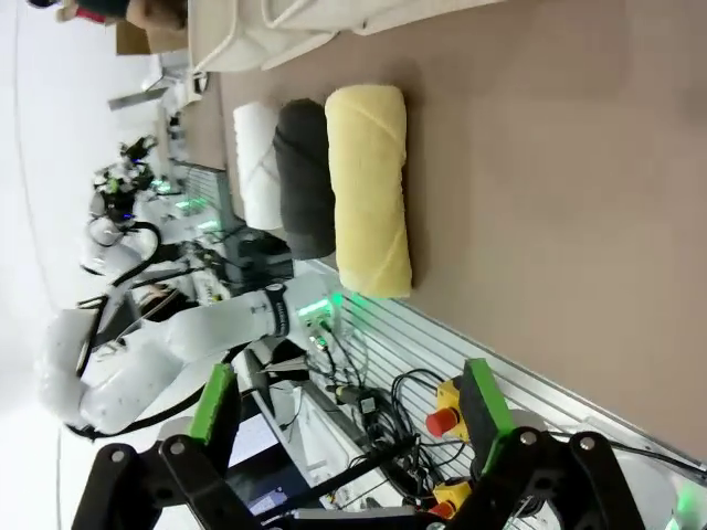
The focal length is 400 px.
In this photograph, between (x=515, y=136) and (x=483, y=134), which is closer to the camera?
(x=515, y=136)

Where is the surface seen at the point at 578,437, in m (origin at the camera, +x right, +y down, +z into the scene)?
(0.064, 0.047, 0.095)

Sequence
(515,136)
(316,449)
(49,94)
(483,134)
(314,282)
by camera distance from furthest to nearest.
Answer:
(49,94)
(316,449)
(314,282)
(483,134)
(515,136)

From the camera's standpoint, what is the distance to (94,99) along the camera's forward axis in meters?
3.49

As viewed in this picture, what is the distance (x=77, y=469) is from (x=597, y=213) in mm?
3751

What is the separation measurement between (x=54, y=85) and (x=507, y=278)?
16.052ft

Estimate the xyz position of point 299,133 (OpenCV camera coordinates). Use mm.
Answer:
(-68, -173, 476)

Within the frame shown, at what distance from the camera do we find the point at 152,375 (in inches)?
29.15

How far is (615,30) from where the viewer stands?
189 millimetres

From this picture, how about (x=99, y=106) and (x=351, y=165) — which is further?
(x=99, y=106)

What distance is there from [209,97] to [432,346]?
67.45 inches

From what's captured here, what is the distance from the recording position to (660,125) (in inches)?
7.40

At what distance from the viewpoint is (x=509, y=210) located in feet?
1.03

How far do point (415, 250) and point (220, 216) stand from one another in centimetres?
164.7

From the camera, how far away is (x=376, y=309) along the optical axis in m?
0.80

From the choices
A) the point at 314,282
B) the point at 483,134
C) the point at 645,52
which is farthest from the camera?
the point at 314,282

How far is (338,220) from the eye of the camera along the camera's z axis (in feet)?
1.34

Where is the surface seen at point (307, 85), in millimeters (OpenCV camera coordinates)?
(-69, -275, 544)

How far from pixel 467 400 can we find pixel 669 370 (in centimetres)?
20.1

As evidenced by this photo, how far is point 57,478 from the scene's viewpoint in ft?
7.70

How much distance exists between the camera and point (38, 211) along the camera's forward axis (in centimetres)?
338.0

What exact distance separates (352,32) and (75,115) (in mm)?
4505

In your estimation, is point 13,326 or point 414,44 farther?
point 13,326
